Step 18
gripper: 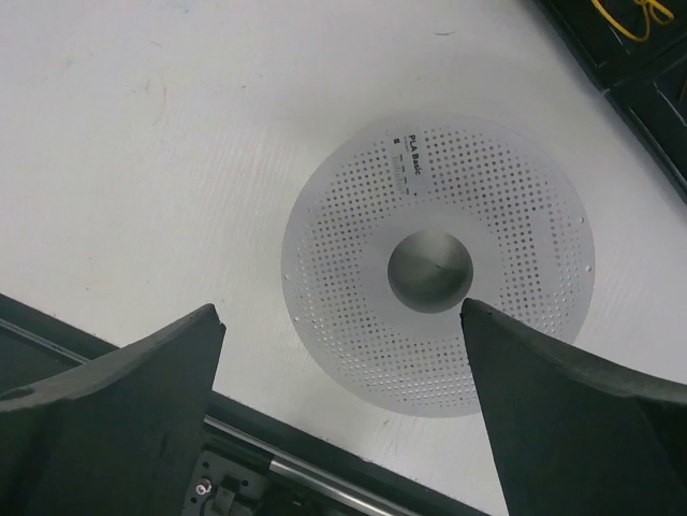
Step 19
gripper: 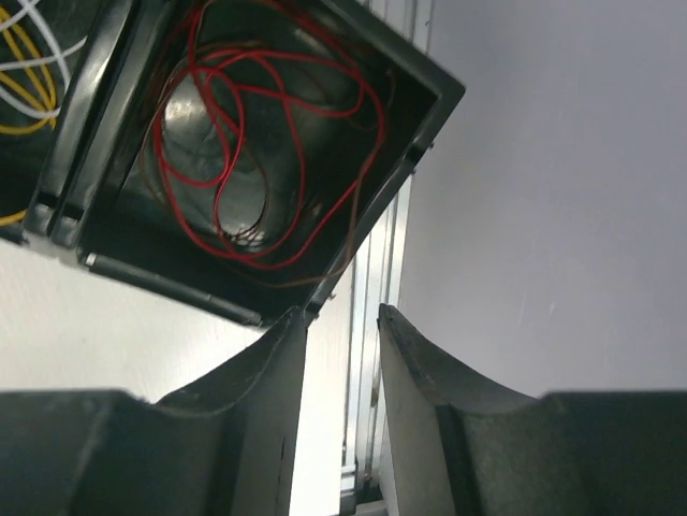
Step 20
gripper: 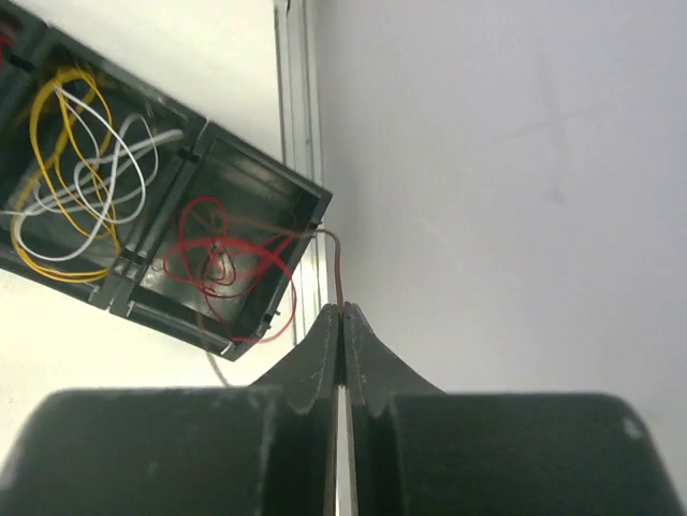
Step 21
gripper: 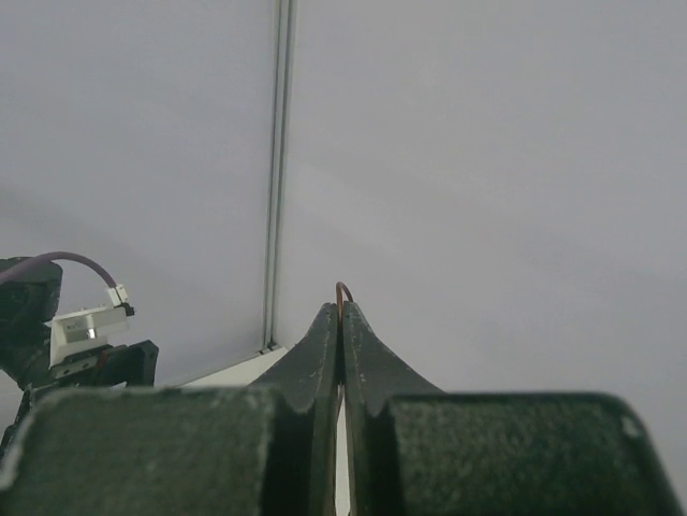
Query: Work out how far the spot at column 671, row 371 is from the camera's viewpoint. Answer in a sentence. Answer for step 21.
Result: I'd say 470 millimeters.
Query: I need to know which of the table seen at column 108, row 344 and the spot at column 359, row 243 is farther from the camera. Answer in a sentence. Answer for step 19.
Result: The table seen at column 108, row 344, it's more distant.
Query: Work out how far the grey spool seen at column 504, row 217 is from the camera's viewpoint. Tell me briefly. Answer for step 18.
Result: Depth: 255 millimeters.
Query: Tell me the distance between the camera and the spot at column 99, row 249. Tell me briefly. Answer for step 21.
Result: 801 millimeters.
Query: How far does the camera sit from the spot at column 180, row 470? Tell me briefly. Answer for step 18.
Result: 111 millimeters from the camera.
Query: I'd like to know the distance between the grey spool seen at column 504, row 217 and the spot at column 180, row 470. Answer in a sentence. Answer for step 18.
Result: That's roughly 219 millimeters.
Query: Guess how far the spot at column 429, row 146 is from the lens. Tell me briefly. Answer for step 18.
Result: Approximately 256 millimeters.
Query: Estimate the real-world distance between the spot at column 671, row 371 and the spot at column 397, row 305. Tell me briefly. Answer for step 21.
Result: Roughly 413 millimeters in a straight line.
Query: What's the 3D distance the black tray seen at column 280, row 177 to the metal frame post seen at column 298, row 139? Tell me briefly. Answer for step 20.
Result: approx 96 millimeters
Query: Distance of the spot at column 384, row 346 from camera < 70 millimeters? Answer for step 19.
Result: Nope.
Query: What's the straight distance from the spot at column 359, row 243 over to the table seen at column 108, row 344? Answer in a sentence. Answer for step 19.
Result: I'd say 197 millimeters.
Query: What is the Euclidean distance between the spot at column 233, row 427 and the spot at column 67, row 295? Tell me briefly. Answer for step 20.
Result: Around 383 millimeters, point to point.
